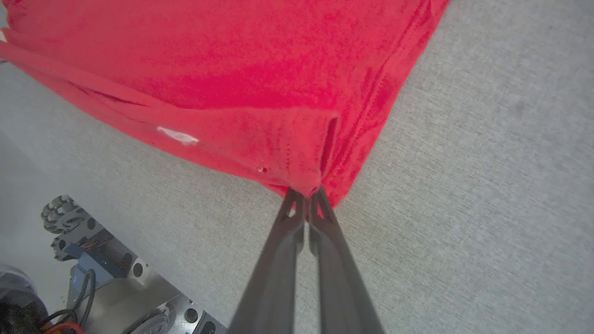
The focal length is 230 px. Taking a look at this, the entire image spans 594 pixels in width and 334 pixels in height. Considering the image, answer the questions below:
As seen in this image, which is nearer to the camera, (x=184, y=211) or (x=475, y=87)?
(x=475, y=87)

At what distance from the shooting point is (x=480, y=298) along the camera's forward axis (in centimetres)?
13.2

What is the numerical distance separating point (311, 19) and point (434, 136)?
0.11m

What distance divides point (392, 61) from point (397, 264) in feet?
0.41

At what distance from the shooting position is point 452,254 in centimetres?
13.5

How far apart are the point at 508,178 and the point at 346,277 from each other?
13.3 cm

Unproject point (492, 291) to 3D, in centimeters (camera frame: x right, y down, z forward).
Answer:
(11.5, 7.4, 13.0)

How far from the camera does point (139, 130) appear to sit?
17.0cm

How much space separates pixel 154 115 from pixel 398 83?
0.16 m

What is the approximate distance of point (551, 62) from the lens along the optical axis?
132 mm

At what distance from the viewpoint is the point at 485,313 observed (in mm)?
131

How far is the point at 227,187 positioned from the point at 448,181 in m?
0.15

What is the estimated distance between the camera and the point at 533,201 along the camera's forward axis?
128 mm

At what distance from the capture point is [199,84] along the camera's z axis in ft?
0.55

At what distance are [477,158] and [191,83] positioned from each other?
19.7 centimetres

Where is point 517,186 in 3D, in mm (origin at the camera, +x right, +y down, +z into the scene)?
(128, 12, 130)

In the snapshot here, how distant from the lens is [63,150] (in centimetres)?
21.1

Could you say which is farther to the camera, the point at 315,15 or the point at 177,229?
the point at 177,229

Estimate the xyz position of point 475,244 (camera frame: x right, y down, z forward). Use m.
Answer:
(0.105, 0.046, 0.133)

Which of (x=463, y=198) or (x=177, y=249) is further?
(x=177, y=249)

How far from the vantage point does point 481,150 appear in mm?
135
